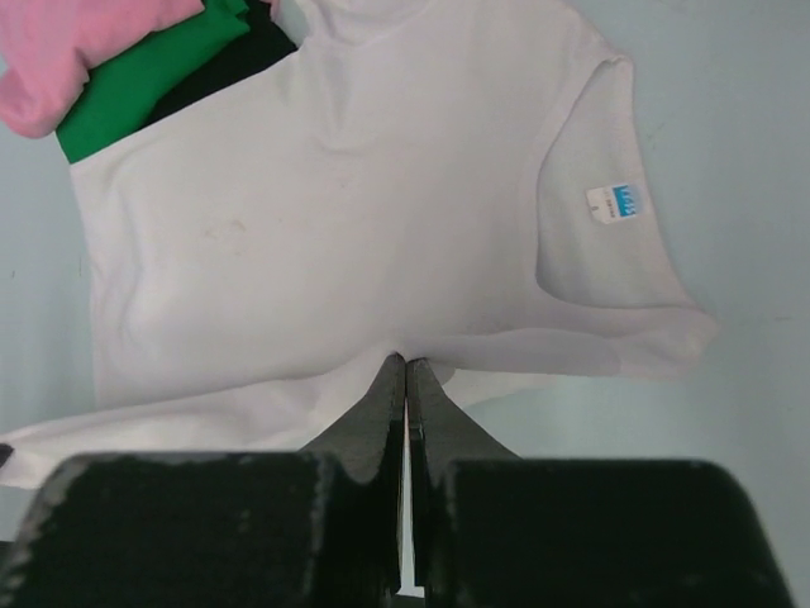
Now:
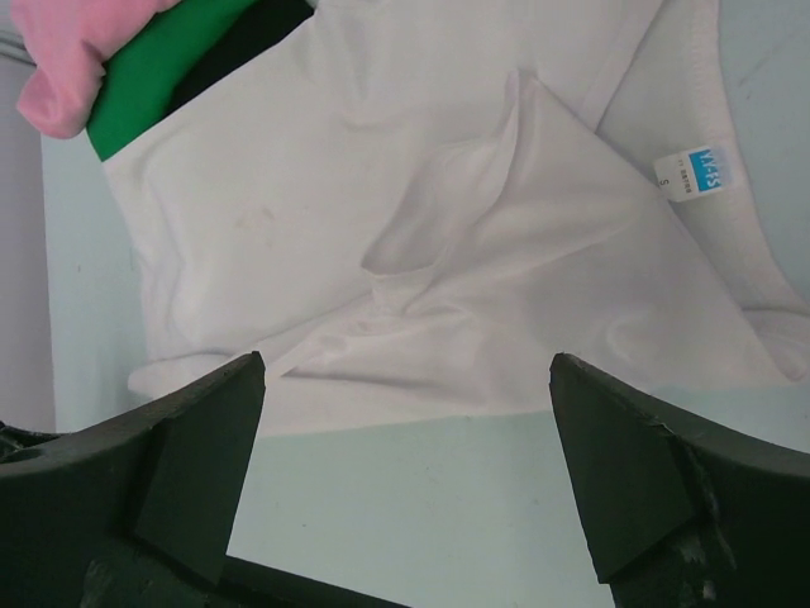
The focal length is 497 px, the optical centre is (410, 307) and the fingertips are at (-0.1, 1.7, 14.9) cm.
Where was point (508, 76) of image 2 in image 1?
[470, 119]
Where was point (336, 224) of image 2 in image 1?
[307, 238]
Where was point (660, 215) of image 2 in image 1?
[590, 234]
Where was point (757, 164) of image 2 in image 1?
[661, 198]
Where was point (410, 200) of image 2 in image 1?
[381, 218]
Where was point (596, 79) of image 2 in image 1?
[542, 125]
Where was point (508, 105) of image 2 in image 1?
[470, 142]
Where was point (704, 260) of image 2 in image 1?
[622, 268]
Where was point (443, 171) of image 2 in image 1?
[413, 195]
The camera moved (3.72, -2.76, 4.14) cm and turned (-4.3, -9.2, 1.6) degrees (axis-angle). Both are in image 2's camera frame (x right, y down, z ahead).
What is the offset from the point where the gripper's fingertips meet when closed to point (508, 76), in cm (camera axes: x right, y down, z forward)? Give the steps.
Same point in image 1: (470, 119)
Lens distortion: small
Without the rotation = (470, 119) rotated by (4.3, 9.2, -1.6) degrees = (550, 65)
Parallax in x = 550 - 508 = 42 px
Pixels from centre = 550 - 410 = 140 px
Depth = (focal length × move right - pixels from centre × move ahead) / parallax = (497 × 3.72 - 140 × 4.14) / 42 = (1848.84 - 579.6) / 42 = 1269.24 / 42 = 30.2 cm
Right of the camera = (x - centre x) × depth / focal length = (508 - 410) × 30.2 / 497 = 6.0 cm
Down from the camera = (y - centre y) × depth / focal length = (76 - 307) × 30.2 / 497 = -14.0 cm
Offset = (right, down, depth) - fingertips = (6.0, -14.0, 30.2) - (-0.1, 1.7, 14.9) = (6.1, -15.7, 15.3) cm
If I closed now, would that point be between the fingertips? no
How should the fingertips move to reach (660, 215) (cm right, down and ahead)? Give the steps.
Same point in image 1: (590, 234)
Lens distortion: small
Without the rotation = (590, 234) rotated by (4.3, 9.2, -1.6) degrees = (687, 181)
Parallax in y = 181 - 215 = -34 px
Pixels from centre = 181 - 307 = -126 px
Depth = (focal length × move down - pixels from centre × move ahead) / parallax = (497 × (-2.76) - (-126) × 4.14) / (-34) = (-1371.72 - (-521.64)) / (-34) = -850.08 / (-34) = 25.0 cm
Right of the camera = (x - centre x) × depth / focal length = (660 - 410) × 25.0 / 497 = 12.6 cm
Down from the camera = (y - centre y) × depth / focal length = (215 - 307) × 25.0 / 497 = -4.6 cm
Offset = (right, down, depth) - fingertips = (12.6, -4.6, 25.0) - (-0.1, 1.7, 14.9) = (12.7, -6.3, 10.1) cm
If I closed now, would that point be between the fingertips? no
